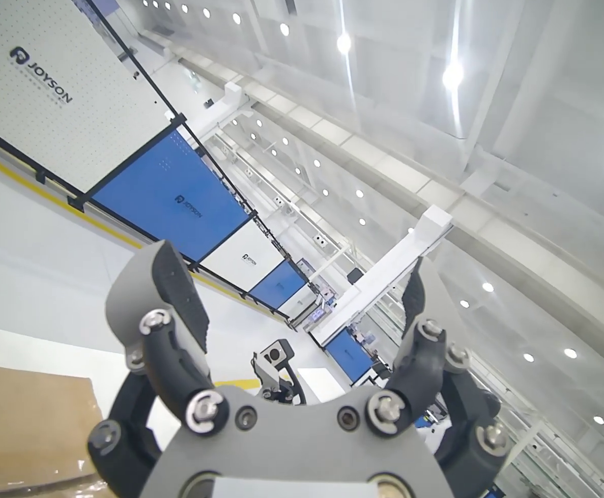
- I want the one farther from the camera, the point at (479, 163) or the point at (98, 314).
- The point at (479, 163)
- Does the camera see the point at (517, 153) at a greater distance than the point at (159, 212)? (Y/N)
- Y
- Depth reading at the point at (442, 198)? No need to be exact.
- Approximately 24 feet
